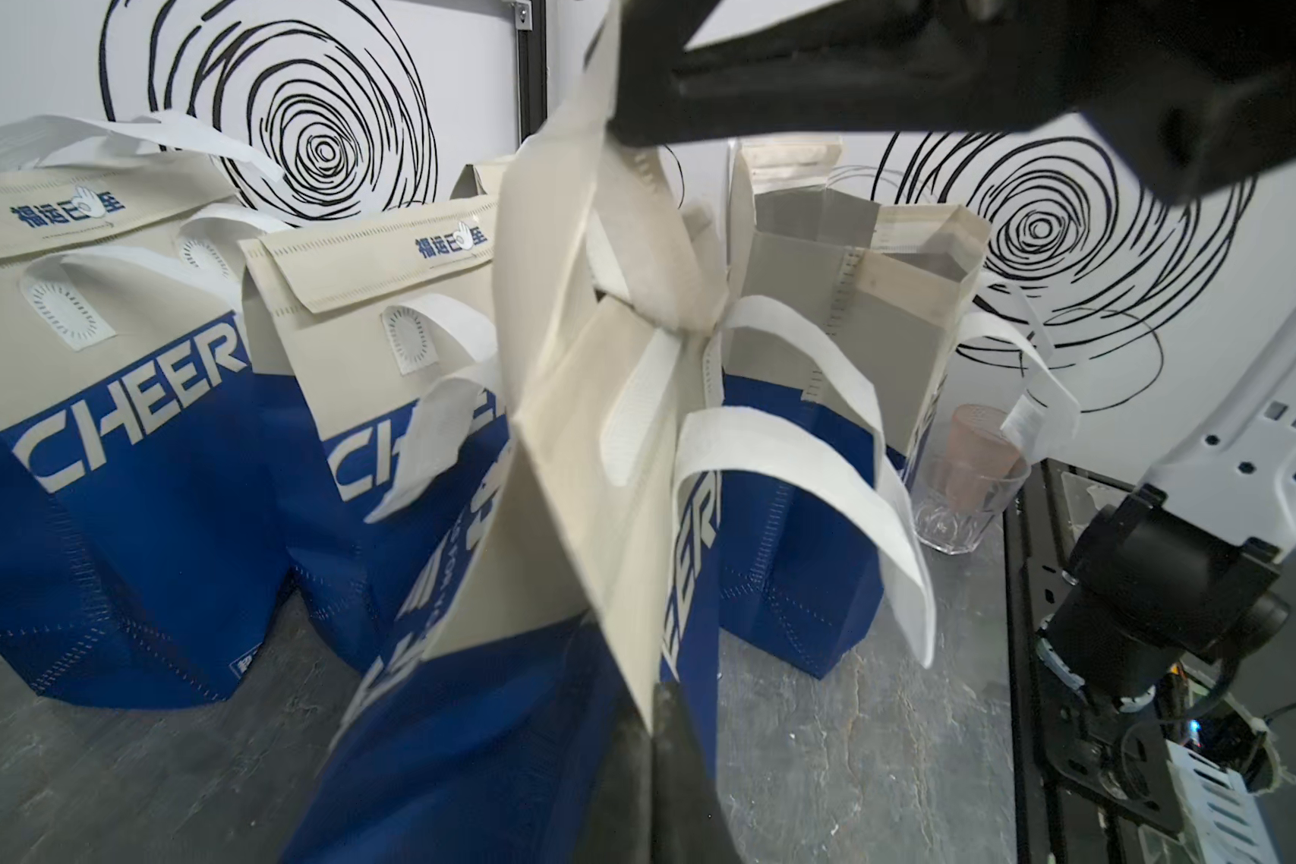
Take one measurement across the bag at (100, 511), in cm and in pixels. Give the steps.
True size ≈ 28.5 cm
Endpoints: (55, 167), (126, 706)
Size in pixels = sqrt((126 - 55)^2 + (706 - 167)^2) = 544 px
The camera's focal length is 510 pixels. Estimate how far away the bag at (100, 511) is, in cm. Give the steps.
Depth = focal length * true size / size in pixels = 510 * 28.5 / 544 = 26.7 cm
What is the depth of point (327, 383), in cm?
21.7
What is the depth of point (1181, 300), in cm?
50.5
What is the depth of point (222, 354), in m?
0.29
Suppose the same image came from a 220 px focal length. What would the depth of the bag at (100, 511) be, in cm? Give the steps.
Depth = focal length * true size / size in pixels = 220 * 28.5 / 544 = 11.5 cm
